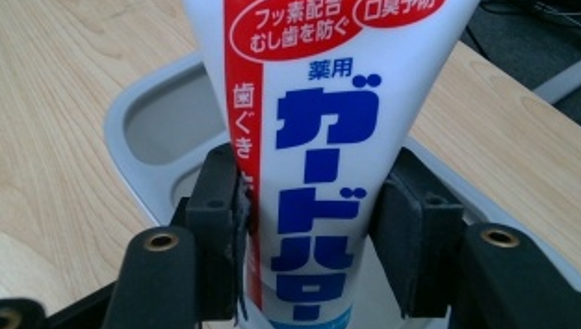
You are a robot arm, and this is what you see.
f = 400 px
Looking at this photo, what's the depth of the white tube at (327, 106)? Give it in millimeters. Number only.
69
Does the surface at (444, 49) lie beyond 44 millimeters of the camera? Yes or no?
yes
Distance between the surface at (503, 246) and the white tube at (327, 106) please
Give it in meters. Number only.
0.037
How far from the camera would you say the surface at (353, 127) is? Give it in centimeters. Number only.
7.3
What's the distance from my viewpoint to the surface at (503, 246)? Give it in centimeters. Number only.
6.8
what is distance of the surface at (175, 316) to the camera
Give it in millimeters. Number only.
53
